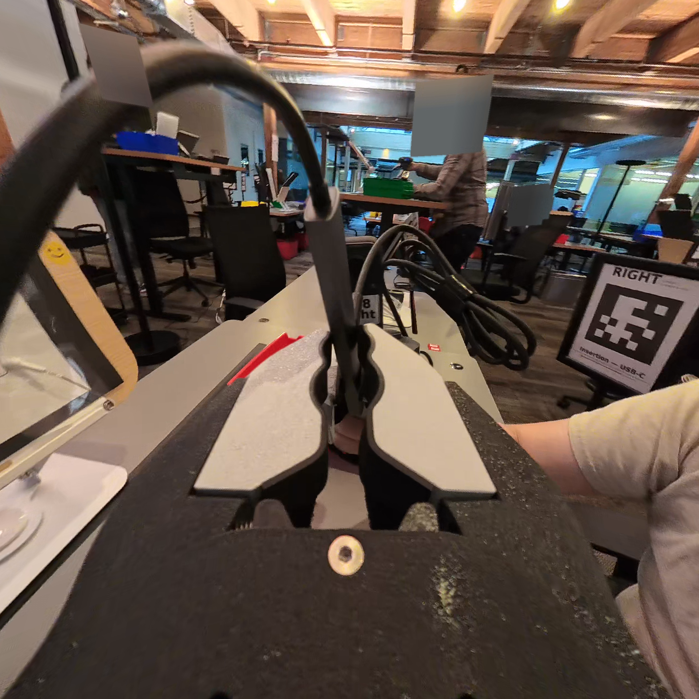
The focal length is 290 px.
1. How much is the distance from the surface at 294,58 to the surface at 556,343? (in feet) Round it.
19 ft.
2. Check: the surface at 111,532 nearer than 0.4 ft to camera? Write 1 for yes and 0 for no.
1
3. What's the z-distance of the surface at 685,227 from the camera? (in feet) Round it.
7 ft.
